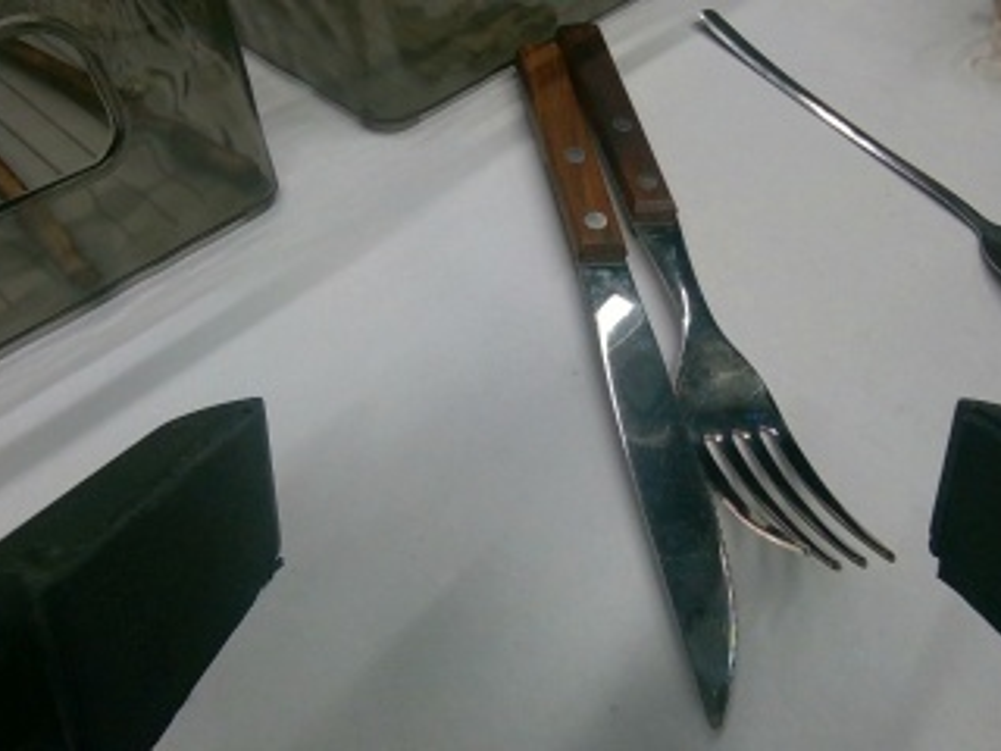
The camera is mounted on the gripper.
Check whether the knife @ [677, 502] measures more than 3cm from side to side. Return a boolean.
False
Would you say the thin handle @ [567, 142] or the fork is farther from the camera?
The thin handle, I'd say.
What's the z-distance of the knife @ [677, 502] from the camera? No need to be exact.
14cm or so.
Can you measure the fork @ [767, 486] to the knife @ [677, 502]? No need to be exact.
Best guess: 2cm.
